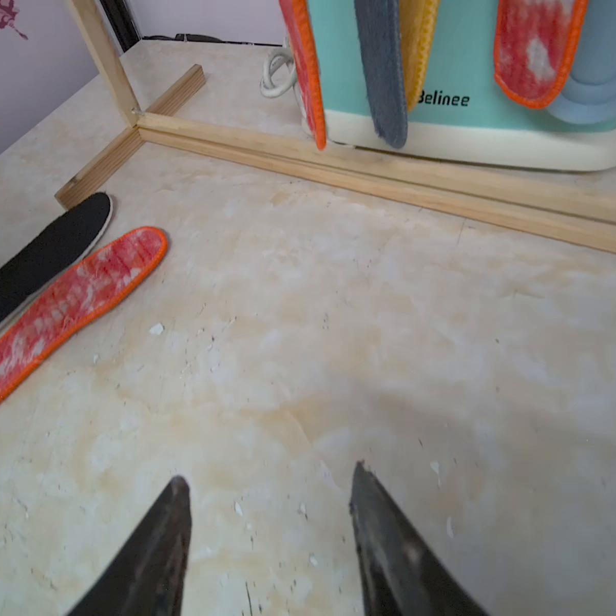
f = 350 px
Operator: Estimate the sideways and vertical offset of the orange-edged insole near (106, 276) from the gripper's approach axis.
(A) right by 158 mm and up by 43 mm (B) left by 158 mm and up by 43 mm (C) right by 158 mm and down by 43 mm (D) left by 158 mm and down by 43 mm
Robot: D
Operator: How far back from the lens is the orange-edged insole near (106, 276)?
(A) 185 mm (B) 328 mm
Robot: B
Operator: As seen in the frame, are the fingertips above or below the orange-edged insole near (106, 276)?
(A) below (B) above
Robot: A
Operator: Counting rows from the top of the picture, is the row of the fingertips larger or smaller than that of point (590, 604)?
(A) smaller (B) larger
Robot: A
